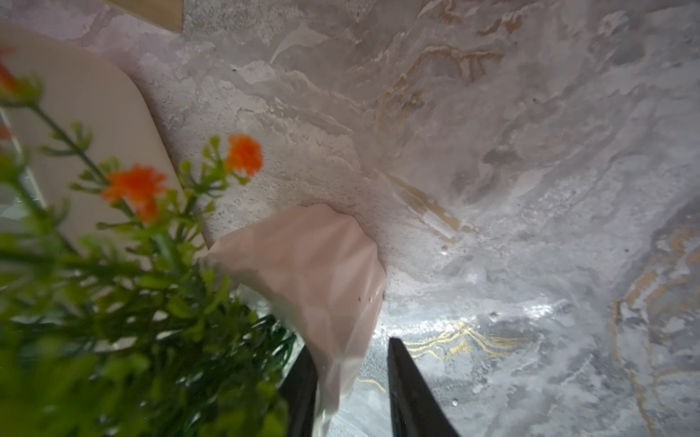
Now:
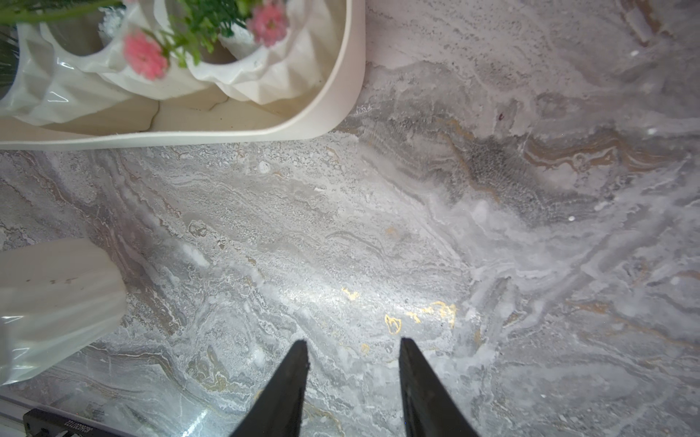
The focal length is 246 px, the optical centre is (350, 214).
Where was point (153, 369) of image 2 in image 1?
out of view
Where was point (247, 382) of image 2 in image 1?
out of view
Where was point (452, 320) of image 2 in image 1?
out of view
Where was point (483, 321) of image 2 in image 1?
out of view
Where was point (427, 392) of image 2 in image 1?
on the gripper
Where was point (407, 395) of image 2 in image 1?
on the gripper
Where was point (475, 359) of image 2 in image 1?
out of view
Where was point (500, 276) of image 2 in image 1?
out of view
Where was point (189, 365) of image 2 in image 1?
out of view
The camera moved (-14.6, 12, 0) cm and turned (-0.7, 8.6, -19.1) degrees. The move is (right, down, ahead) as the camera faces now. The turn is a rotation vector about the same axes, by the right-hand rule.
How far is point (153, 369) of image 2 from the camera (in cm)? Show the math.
In image 1: out of view, so can't triangulate
Estimated depth: about 28.1 cm
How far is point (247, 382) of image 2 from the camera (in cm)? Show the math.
In image 1: out of view, so can't triangulate
Estimated depth: about 25.2 cm
